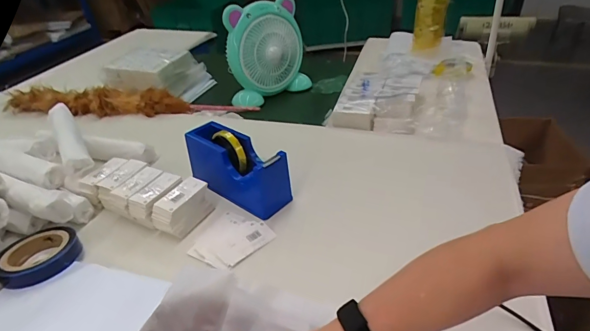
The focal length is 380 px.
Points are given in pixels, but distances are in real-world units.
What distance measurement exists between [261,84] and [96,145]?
1.537 ft

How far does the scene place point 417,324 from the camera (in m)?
0.33

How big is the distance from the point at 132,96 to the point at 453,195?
32.94 inches

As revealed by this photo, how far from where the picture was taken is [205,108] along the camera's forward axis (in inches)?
39.38

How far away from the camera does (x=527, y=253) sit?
0.28 m

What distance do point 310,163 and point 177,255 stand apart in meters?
0.40

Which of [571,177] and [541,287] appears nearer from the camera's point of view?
[541,287]

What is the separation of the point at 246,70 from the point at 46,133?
494 mm

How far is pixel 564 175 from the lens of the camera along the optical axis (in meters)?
1.30

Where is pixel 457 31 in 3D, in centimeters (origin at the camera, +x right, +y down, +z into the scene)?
(55.6, -46.0, 128.8)

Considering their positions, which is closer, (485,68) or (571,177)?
(485,68)

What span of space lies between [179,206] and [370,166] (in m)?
0.46

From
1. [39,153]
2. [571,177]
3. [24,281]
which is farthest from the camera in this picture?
[571,177]

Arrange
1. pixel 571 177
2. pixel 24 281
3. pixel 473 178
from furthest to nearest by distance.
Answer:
pixel 571 177, pixel 473 178, pixel 24 281

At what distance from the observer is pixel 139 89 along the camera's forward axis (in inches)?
40.69

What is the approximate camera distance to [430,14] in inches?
39.00

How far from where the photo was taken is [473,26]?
127.5cm

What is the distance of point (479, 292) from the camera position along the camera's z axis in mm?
309

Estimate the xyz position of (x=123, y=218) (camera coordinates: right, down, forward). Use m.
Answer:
(-0.294, 0.091, 0.647)

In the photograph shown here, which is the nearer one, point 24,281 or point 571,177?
point 24,281

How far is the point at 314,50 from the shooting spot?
8.481 feet

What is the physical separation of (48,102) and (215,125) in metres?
0.56

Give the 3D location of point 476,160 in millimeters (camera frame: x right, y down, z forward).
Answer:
(396, -10, 821)
